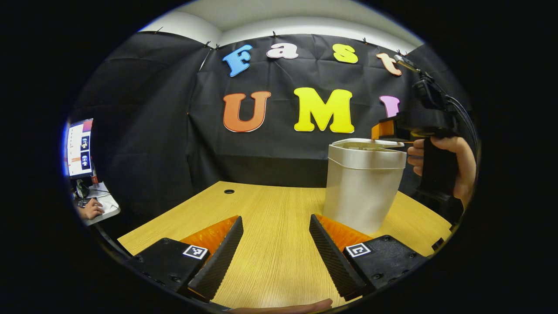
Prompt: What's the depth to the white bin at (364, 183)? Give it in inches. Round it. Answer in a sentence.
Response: The z-distance from the camera to the white bin at (364, 183) is 10 inches.

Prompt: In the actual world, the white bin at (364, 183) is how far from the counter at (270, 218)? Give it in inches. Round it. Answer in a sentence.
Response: From the white bin at (364, 183) to the counter at (270, 218) it is 12 inches.

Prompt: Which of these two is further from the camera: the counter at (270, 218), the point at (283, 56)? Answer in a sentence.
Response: Between the counter at (270, 218) and the point at (283, 56), the more distant from the lens is the point at (283, 56).

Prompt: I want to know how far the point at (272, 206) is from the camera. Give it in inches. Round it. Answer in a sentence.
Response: The distance between the lens and the point at (272, 206) is 20 inches.

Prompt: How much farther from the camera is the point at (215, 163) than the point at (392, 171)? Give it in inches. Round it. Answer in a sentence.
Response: The range offset of the point at (215, 163) beyond the point at (392, 171) is 22 inches.

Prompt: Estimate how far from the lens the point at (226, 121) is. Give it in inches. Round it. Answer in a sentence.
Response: The z-distance from the camera to the point at (226, 121) is 30 inches.

